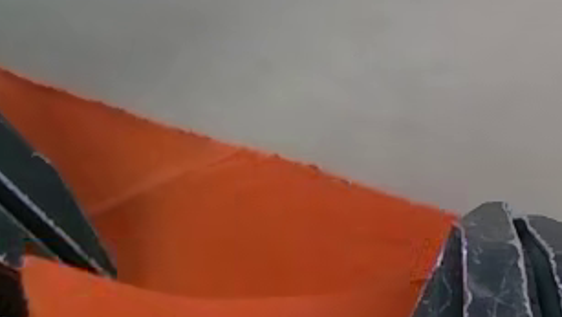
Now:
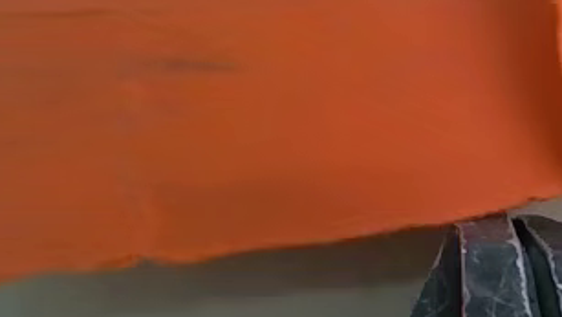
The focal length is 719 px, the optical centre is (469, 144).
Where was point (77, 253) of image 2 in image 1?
out of view
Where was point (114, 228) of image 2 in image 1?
out of view
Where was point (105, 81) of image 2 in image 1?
out of view
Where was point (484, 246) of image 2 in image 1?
on the gripper
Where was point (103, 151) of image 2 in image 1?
out of view
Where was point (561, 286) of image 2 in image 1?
on the gripper
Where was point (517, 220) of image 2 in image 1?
on the gripper
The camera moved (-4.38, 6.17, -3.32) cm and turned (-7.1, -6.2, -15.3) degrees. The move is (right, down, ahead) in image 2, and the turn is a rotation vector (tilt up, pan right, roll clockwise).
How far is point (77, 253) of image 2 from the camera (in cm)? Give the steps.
Same point in image 1: out of view, so can't triangulate
Estimated depth ~ 9.6 cm
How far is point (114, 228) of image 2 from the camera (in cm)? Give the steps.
Same point in image 1: out of view, so can't triangulate
Estimated depth ~ 9.8 cm
